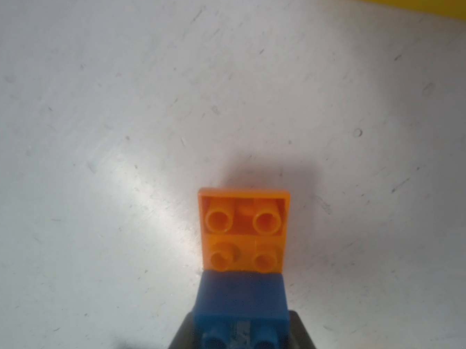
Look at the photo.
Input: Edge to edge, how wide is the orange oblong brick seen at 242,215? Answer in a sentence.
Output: Side to side, the width of the orange oblong brick seen at 242,215 is about 31 millimeters.
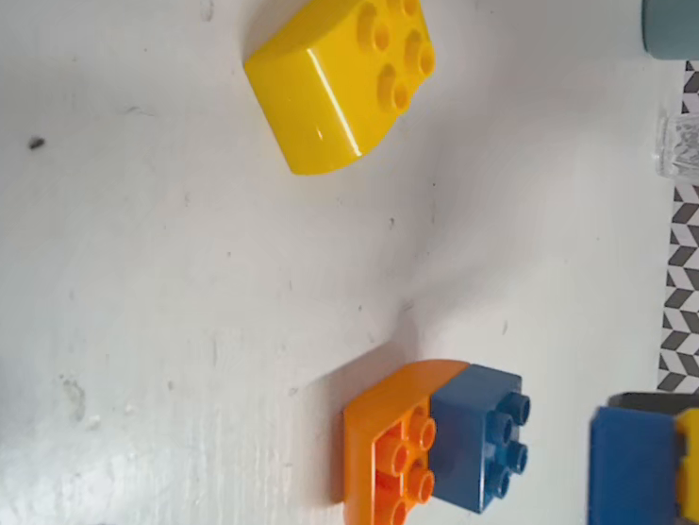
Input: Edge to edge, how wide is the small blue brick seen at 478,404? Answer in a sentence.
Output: Side to side, the width of the small blue brick seen at 478,404 is about 29 millimeters.
